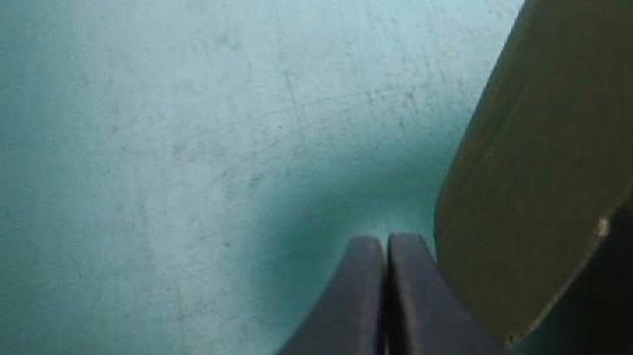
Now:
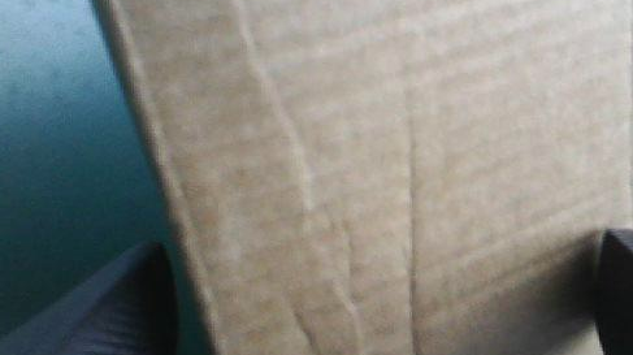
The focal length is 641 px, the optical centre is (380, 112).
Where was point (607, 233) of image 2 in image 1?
on the gripper
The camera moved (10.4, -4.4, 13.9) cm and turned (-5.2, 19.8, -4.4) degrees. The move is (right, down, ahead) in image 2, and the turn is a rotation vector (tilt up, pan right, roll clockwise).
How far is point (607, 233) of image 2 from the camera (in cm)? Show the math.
Match in image 1: it moves with the camera, so can't triangulate
Depth ≈ 11.5 cm
